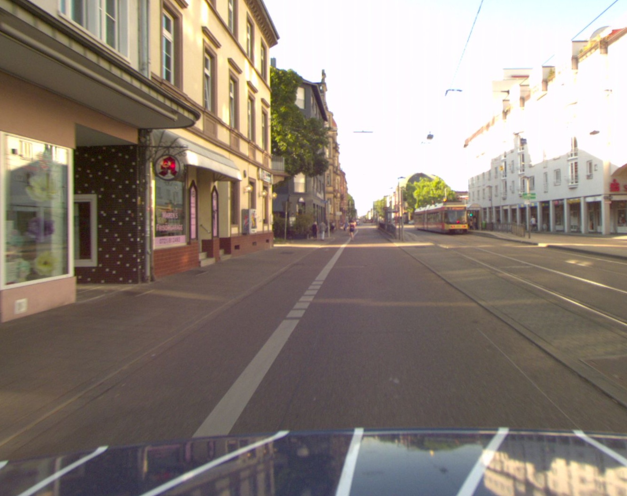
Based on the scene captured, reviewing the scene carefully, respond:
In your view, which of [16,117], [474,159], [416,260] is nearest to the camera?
[16,117]

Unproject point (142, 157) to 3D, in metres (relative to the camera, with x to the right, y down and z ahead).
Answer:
(-3.84, -2.09, 10.12)

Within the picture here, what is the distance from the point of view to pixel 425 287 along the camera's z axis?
10478mm

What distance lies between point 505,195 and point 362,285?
5458 centimetres

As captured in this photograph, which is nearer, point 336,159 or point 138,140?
point 138,140

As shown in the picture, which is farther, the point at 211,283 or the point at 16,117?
the point at 211,283

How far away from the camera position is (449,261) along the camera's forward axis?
15812mm

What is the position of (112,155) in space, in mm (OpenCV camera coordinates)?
(-4354, -2077, 9843)

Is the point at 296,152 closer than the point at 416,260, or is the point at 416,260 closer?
the point at 416,260

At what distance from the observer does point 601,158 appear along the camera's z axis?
30.2 meters

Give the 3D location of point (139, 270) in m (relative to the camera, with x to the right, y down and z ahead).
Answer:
(-3.89, 0.47, 10.30)

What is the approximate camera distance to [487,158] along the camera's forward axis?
6604 cm

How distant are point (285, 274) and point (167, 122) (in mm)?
6633

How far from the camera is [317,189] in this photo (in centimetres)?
4636

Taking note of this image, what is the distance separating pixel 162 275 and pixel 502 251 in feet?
56.2

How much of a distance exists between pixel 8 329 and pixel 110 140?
4.04 meters

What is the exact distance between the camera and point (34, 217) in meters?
7.58

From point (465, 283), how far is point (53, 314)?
8.67 m

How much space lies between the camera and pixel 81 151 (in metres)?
10.0

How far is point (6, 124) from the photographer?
6545mm

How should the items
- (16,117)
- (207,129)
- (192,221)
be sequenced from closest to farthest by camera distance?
(16,117), (192,221), (207,129)

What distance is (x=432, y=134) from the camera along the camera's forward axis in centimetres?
1787

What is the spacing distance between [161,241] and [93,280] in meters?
2.50
